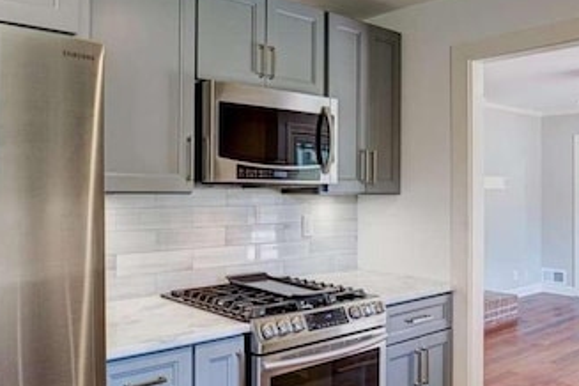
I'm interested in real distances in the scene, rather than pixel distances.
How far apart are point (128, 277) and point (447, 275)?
1708mm

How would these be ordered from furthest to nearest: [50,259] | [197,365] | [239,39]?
1. [239,39]
2. [197,365]
3. [50,259]

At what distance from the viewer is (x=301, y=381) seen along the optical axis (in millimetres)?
2221

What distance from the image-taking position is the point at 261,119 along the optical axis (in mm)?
2434

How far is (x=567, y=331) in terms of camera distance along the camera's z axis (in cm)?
603

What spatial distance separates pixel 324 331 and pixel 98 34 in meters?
1.46

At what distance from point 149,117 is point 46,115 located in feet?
2.36

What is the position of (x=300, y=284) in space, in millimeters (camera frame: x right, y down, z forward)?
(34, 447, 2773)

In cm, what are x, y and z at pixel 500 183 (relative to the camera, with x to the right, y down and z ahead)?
(244, -12, 719)

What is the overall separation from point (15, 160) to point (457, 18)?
2498mm

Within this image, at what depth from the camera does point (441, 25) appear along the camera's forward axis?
315 cm

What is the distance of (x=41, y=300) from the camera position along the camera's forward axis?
139 cm

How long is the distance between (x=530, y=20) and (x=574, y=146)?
562cm

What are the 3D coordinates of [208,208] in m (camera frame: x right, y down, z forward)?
(-0.41, 0.07, 2.70)

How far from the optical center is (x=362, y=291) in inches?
105

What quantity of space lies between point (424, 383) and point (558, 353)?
290 cm

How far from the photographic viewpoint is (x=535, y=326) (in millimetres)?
6201

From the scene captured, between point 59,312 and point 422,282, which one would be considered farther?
point 422,282

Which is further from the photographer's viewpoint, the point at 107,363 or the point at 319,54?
the point at 319,54

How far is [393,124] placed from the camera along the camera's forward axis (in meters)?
3.28

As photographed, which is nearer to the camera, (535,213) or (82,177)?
(82,177)

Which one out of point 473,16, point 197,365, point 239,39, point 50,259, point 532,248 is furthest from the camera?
point 532,248

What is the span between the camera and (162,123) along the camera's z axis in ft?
7.00
